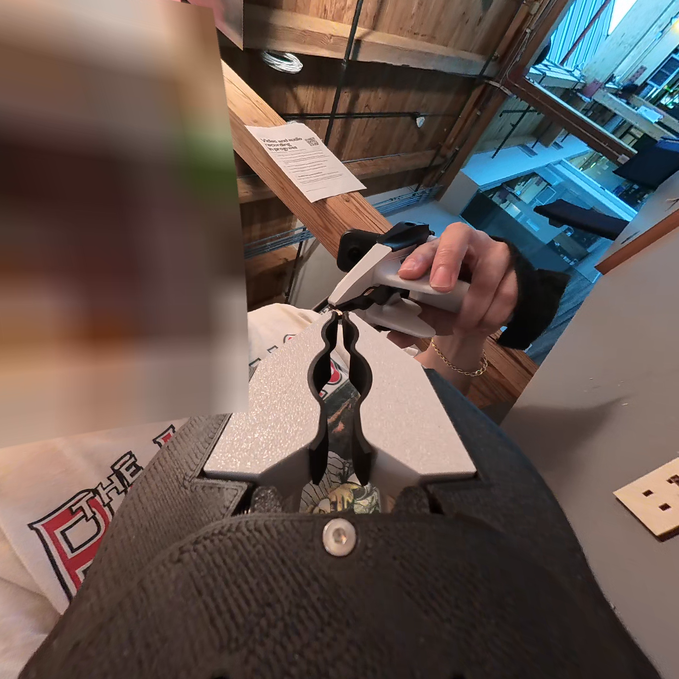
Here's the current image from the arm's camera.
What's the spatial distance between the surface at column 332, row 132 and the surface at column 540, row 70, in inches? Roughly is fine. About 153 in
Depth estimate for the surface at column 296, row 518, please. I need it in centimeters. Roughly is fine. About 5 cm
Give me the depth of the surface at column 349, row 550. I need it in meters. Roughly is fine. About 0.05 m
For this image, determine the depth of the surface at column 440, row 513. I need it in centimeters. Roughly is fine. About 6 cm
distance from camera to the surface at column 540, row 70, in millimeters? About 4453 mm
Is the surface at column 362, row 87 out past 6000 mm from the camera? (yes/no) No
